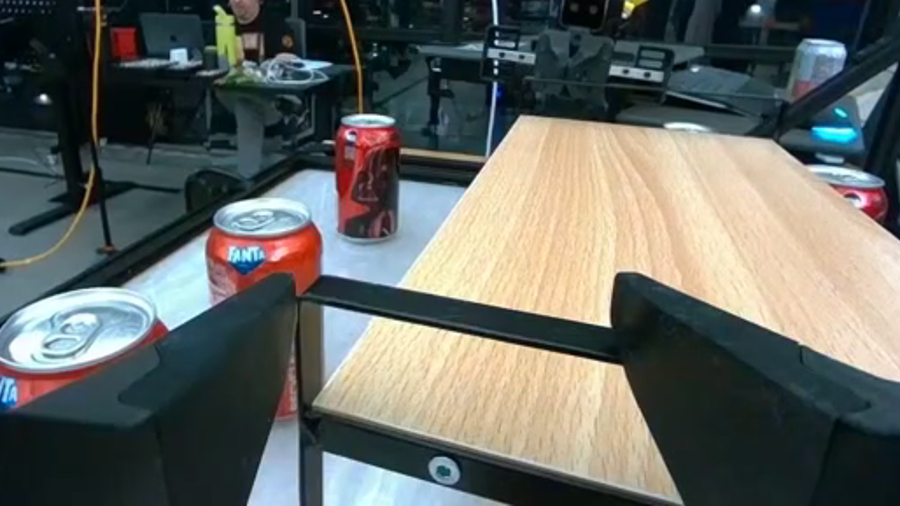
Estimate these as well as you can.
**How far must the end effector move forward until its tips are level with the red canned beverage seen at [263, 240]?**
approximately 17.3 centimetres

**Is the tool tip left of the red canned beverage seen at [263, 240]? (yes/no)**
no

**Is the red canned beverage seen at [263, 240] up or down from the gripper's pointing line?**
down

